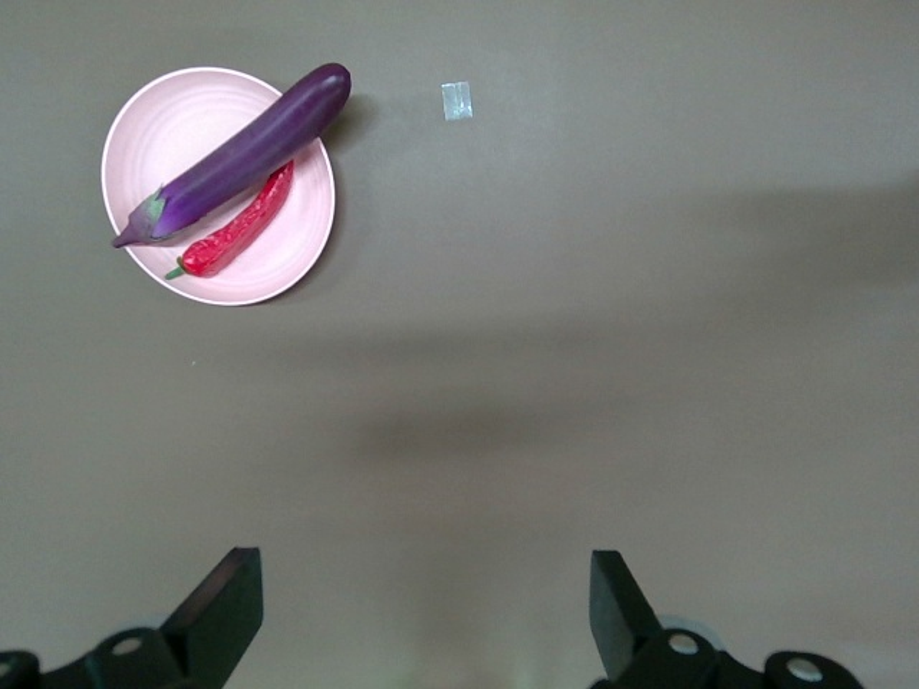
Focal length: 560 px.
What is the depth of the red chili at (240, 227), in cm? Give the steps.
Real size ~ 12.4 cm
Endpoints: (187, 274), (291, 183)
Size in the image = sqrt((291 - 187)**2 + (274 - 183)**2) = 138 px
Depth = focal length * real size / size in the image = 560 * 12.4 / 138 = 50.3 cm
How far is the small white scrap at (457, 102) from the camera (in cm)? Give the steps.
Real size ~ 3.1 cm
Endpoints: (455, 82), (459, 119)
Size in the image = sqrt((459 - 455)**2 + (119 - 82)**2) = 37 px
Depth = focal length * real size / size in the image = 560 * 3.1 / 37 = 46.9 cm
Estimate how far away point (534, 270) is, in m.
0.53
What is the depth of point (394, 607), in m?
0.61
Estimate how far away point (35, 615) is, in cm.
60.1
